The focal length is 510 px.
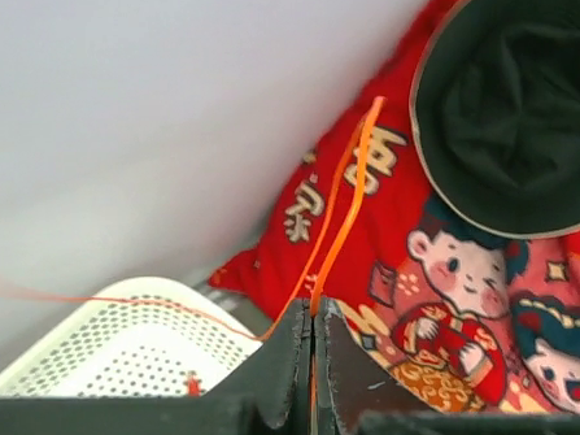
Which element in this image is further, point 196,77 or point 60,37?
point 196,77

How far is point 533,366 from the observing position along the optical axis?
488mm

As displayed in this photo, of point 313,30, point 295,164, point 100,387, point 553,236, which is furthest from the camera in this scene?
point 295,164

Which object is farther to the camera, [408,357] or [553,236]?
[408,357]

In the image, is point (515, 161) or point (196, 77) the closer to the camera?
point (196, 77)

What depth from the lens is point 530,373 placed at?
0.505 metres

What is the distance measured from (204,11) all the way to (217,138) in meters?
0.145

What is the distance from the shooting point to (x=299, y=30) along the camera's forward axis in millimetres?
434

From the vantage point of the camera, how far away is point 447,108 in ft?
1.692

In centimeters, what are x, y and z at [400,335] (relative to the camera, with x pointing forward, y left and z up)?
(55.5, -12.3, -13.2)

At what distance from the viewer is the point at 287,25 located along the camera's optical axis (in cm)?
41.9

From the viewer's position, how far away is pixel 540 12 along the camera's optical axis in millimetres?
502

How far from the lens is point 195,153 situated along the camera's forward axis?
47.2 centimetres

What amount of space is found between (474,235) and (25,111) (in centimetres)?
42.4

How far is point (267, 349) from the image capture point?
103 mm

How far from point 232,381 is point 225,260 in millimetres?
626

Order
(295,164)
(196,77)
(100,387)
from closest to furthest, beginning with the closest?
(196,77) < (100,387) < (295,164)

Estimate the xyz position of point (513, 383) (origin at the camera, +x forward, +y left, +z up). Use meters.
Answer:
(0.500, -0.229, -0.171)

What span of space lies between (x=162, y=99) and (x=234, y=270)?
0.330 metres

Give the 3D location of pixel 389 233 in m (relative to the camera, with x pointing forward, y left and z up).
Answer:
(0.544, -0.108, -0.017)

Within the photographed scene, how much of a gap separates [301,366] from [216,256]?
59.9 cm

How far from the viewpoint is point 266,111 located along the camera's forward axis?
49.9 cm
